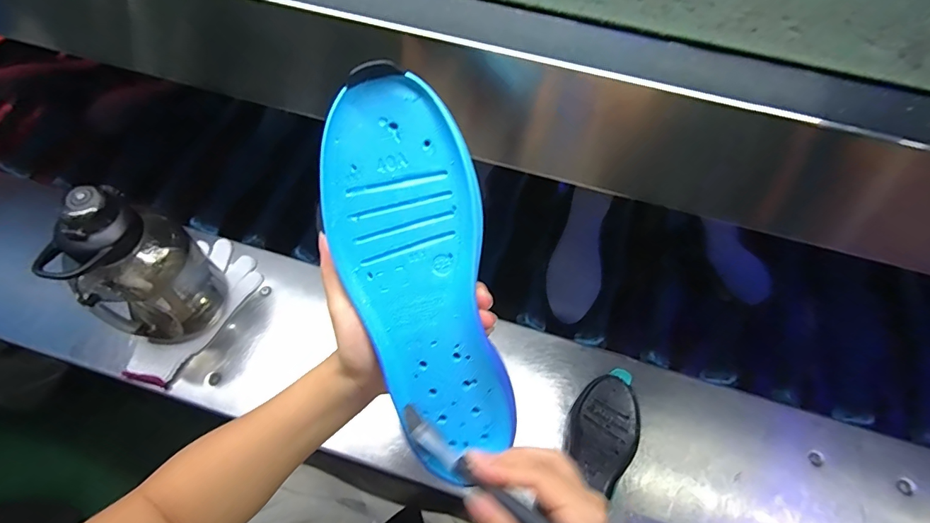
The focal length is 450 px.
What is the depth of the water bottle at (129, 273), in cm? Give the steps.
Endpoints: (54, 224), (217, 315)
True size ≈ 22.3 cm
Apparent size = √((217 − 54)² + (315 − 224)²) = 187 px
Distance = focal length × true size / apparent size = 450 × 22.3 / 187 = 53.7 cm
